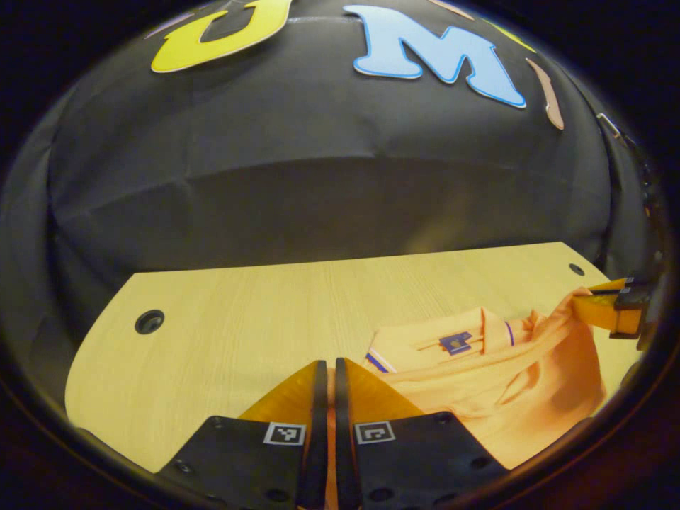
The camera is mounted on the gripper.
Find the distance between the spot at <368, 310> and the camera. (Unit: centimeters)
27.3 cm

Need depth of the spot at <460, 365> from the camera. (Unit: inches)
7.0 in

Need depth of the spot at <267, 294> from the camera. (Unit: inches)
11.8 in

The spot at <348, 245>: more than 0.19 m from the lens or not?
yes

